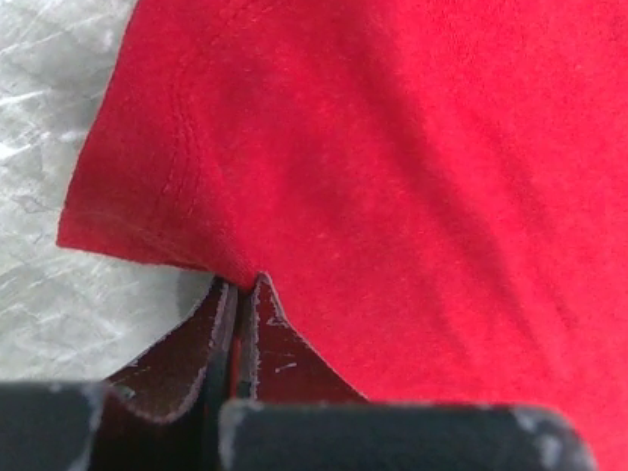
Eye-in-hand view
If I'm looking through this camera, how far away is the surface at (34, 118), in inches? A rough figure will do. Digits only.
5

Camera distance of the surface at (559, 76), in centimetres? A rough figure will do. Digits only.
18

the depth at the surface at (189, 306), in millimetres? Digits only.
171

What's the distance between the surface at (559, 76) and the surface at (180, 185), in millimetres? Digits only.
114

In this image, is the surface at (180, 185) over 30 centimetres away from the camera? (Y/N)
N

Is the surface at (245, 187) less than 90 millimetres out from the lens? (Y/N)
N

